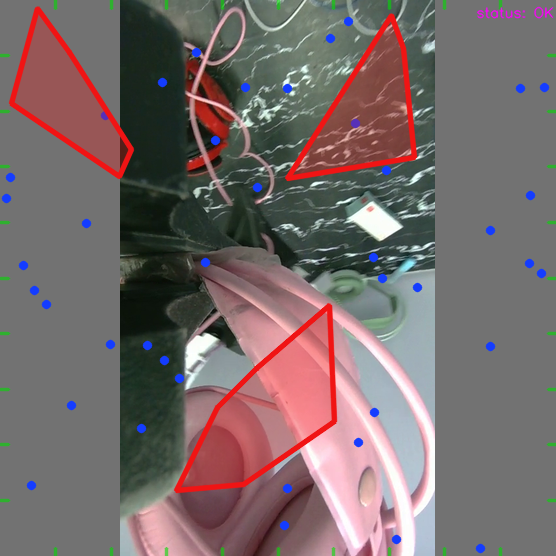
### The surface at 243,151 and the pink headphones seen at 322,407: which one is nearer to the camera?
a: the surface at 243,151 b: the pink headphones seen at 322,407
b

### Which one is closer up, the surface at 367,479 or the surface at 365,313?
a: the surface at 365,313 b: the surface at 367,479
b

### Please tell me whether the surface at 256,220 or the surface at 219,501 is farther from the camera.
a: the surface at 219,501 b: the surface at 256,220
b

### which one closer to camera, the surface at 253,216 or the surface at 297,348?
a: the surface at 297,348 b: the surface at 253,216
a

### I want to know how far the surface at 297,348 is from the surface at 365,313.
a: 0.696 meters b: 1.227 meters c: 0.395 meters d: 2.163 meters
a

